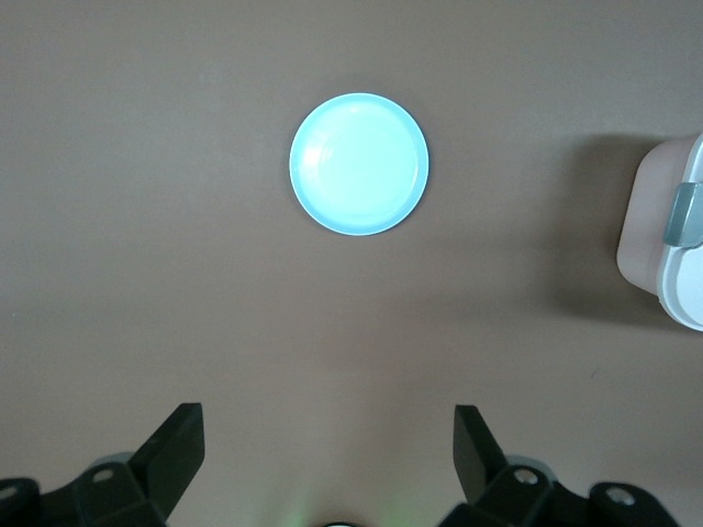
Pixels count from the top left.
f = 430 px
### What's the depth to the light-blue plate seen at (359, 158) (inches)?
22.6in or so.

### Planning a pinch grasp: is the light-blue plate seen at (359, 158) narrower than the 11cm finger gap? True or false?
false

